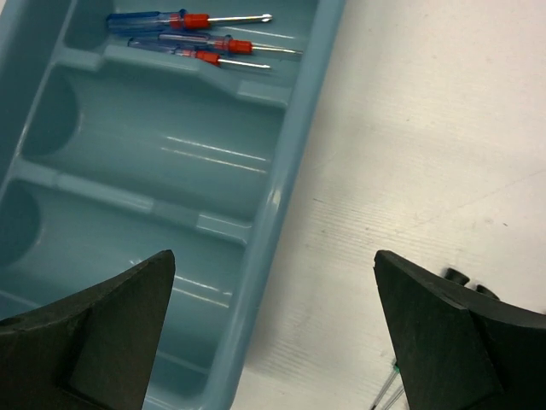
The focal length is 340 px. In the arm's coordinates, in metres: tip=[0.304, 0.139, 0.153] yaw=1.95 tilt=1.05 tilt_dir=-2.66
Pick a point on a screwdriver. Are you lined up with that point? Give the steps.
Screwdriver: at (122, 23)
Going straight down, the gripper lands at: (306, 268)
Gap right in the picture ≈ -0.189 m
Gap up in the picture ≈ 0.260 m
Picture right, in the arm's axes = (cos(yaw), sin(yaw)) = (cos(1.95), sin(1.95)) = (-0.370, 0.929)
Picture up, in the arm's axes = (-sin(yaw), cos(yaw)) = (-0.929, -0.370)
Move = gap right × picture right + gap up × picture up = -0.189 × (-0.370, 0.929) + 0.260 × (-0.929, -0.370) = (-0.172, -0.272) m
Target = tip + move = (0.304, 0.139) + (-0.172, -0.272) = (0.132, -0.133) m
Distance to move = √((-0.172)² + (-0.272)²) = 0.322 m
Lined up (within 0.02 m)? 0.322 ≥ 0.02, so no
